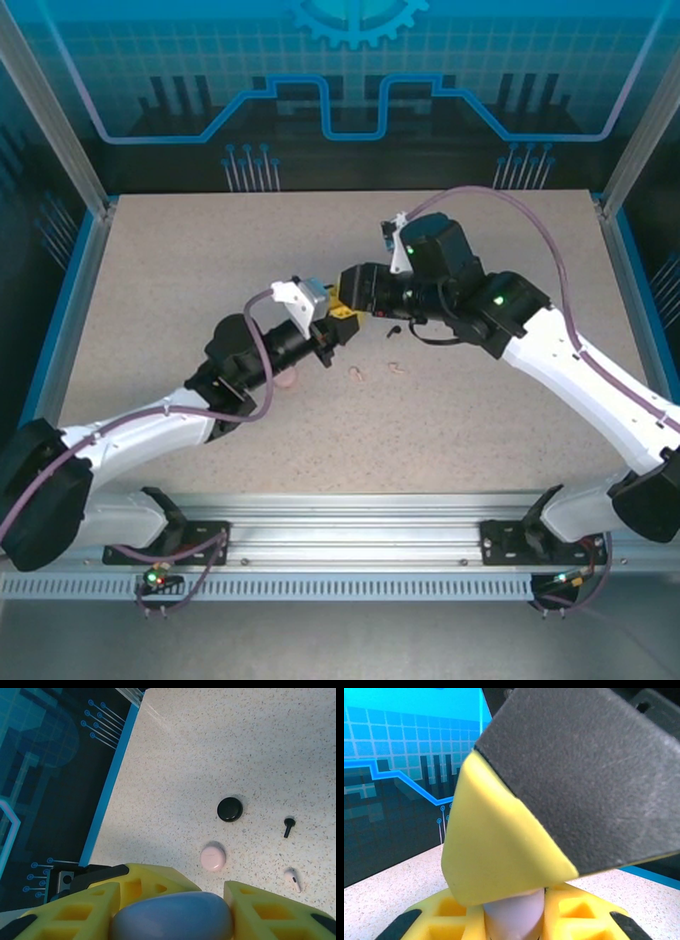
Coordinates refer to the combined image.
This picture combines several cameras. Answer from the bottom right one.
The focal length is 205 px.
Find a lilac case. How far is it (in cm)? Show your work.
Location: (515, 914)
Edge pixels: (484, 914), (542, 914)
Size in the image = 542 - 484 = 58 px
True size ≈ 1.8 cm
Depth = focal length · true size / size in the image = 205 · 1.8 / 58 = 6.4 cm
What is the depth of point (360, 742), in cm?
45.3
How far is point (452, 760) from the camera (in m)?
0.665
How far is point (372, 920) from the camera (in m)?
0.405
